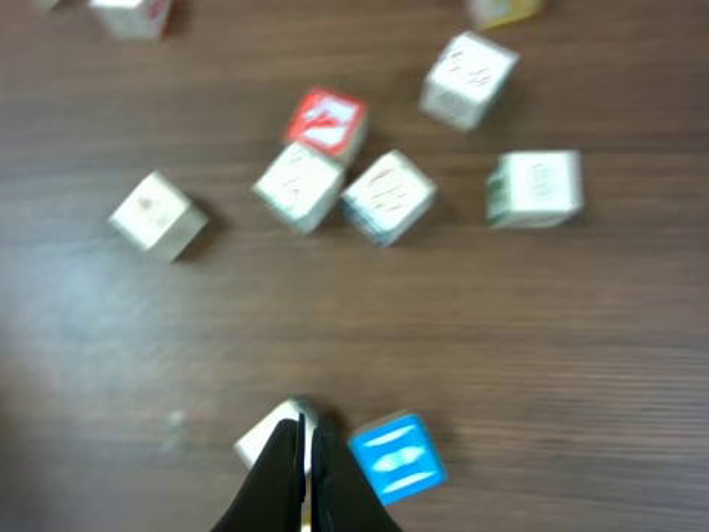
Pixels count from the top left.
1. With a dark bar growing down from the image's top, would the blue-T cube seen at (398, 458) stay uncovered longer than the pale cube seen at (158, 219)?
Yes
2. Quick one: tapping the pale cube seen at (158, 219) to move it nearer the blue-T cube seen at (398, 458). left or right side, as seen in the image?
Left
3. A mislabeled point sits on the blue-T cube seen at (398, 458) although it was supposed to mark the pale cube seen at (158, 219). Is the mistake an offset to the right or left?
Right
